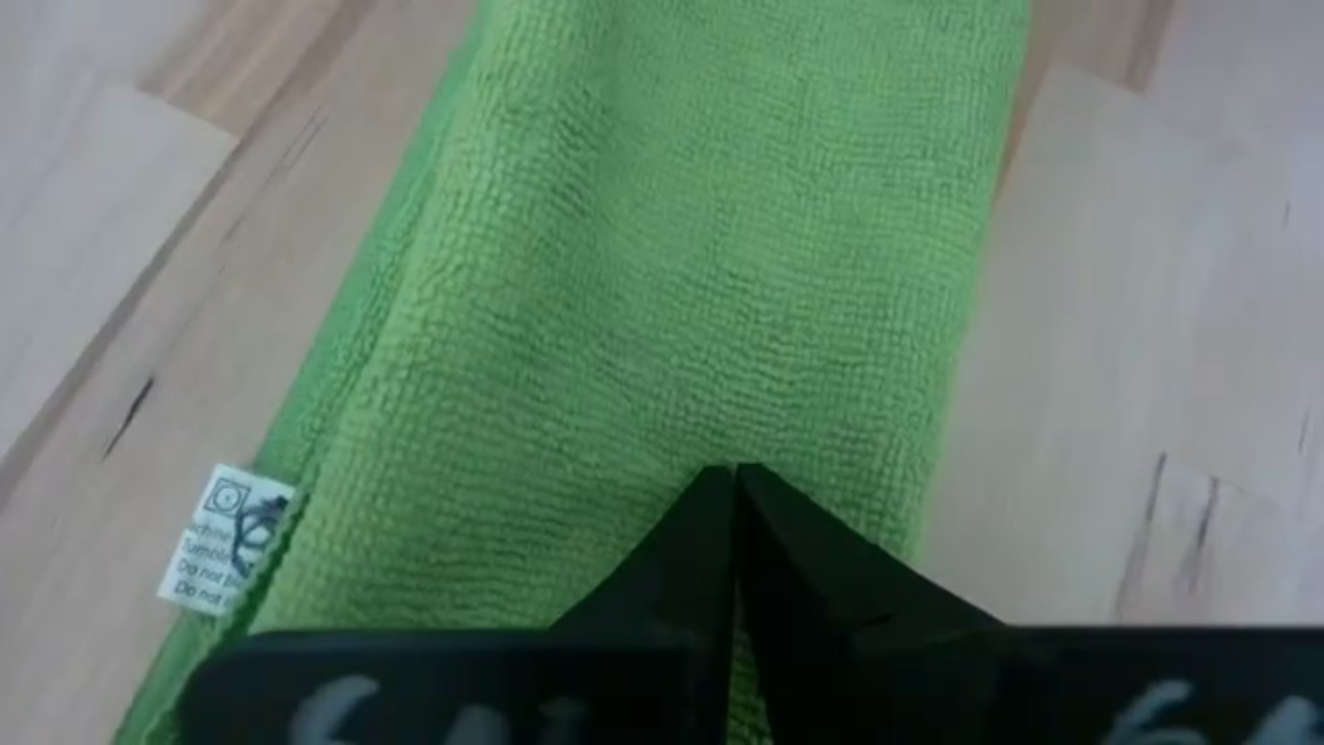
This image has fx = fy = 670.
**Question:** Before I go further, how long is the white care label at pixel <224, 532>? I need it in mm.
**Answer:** 21

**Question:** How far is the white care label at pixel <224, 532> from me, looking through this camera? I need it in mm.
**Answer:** 99

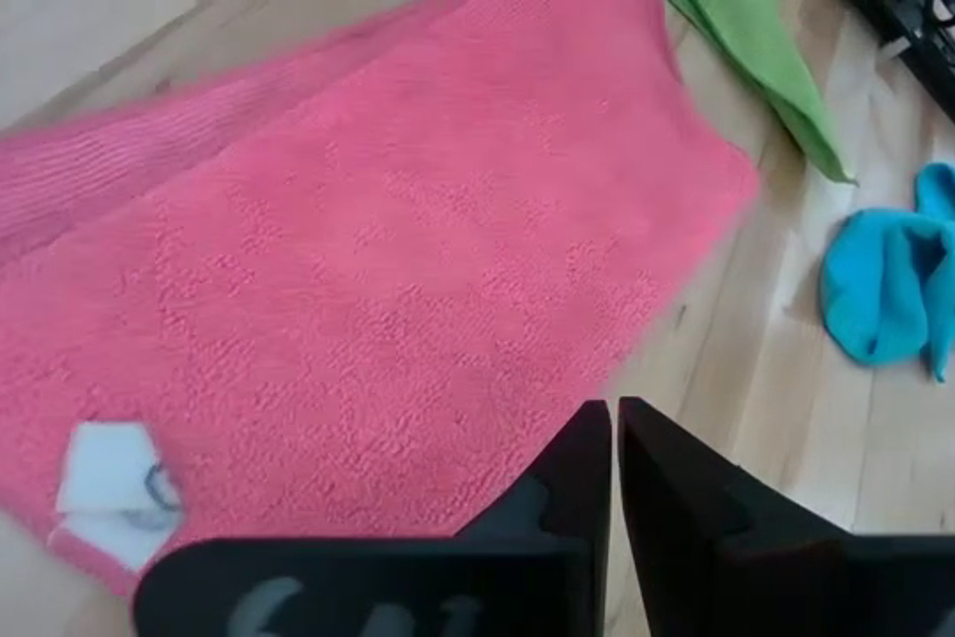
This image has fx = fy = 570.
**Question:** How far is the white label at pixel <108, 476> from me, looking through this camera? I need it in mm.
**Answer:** 138

